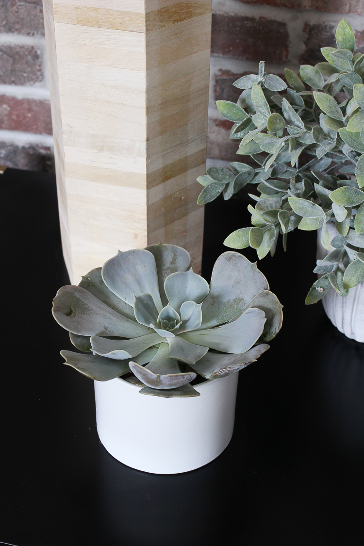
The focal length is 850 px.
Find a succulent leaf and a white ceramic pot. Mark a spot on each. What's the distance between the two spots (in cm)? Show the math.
Succulent leaf: pixel (91, 315), depth ≈ 63.3 cm
White ceramic pot: pixel (165, 425), depth ≈ 60.2 cm
Offset across the image ≈ 9.5 cm
Depth offset = 63.3 - 60.2 = 3.1 cm
Distance = √(offset across the image² + depth offset²) = √(9.5² + 3.1²) = 10.0 cm
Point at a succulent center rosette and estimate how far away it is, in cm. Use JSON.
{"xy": [167, 320], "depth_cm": 63.2}
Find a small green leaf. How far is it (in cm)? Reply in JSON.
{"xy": [306, 208], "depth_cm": 64.2}
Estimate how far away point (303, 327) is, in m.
0.792
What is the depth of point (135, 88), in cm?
66.6
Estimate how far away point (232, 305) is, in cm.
65.0
